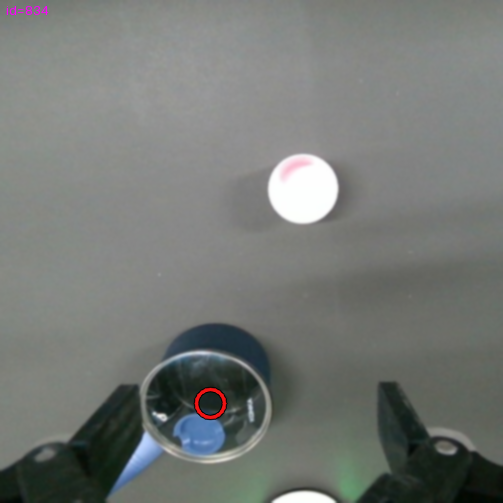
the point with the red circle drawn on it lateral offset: 9.0 cm to the left.
